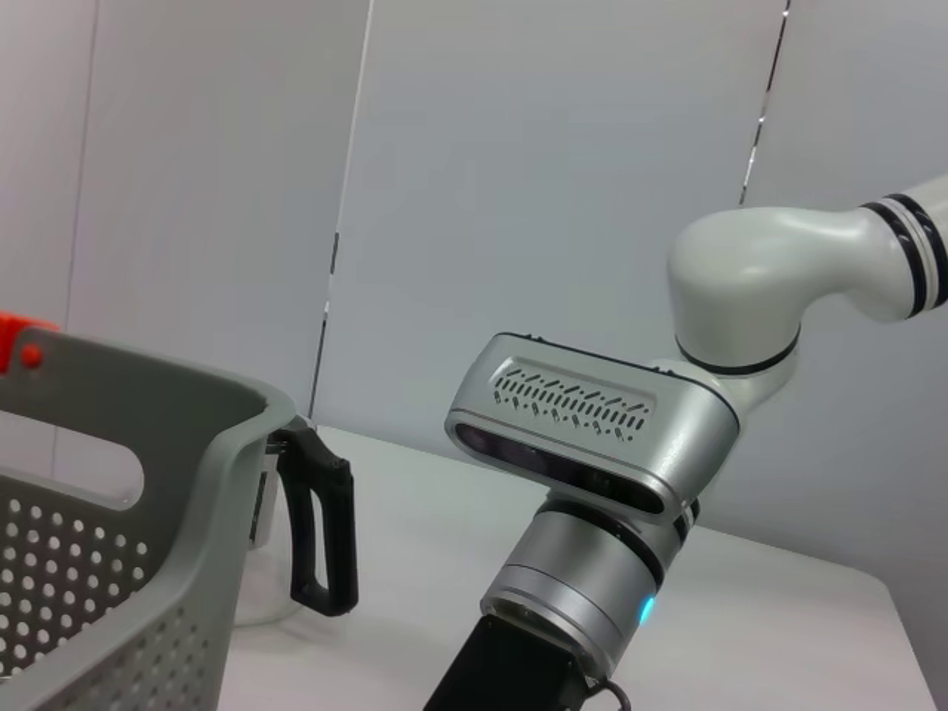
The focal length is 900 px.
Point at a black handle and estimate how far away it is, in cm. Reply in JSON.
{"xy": [307, 467], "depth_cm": 51.3}
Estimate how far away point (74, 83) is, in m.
0.55
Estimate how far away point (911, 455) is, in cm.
84.2
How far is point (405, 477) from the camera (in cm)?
85.0
